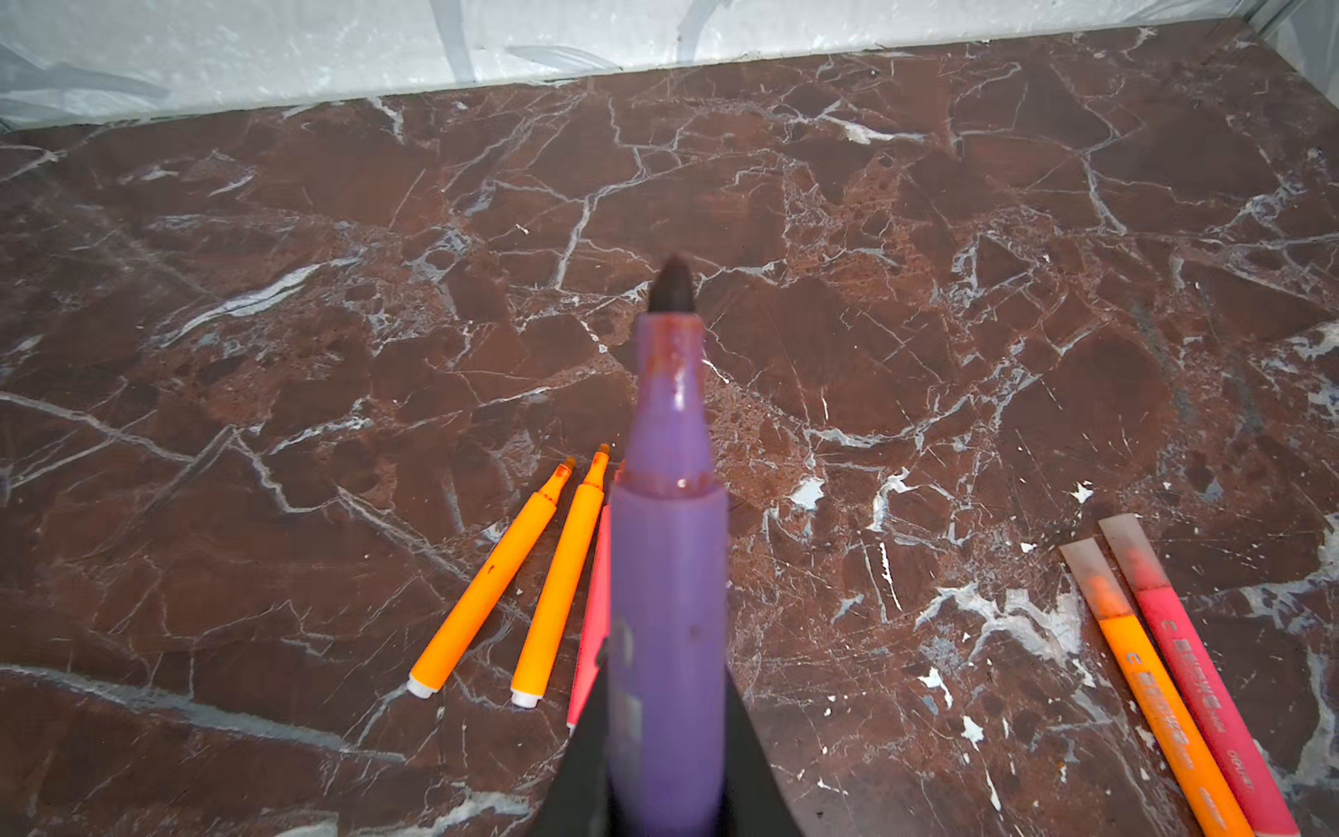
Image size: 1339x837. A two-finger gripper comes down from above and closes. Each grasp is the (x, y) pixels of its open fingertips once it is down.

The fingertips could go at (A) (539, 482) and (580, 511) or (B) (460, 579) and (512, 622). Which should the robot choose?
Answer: B

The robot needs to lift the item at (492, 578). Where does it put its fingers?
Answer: [[479, 561], [520, 595]]

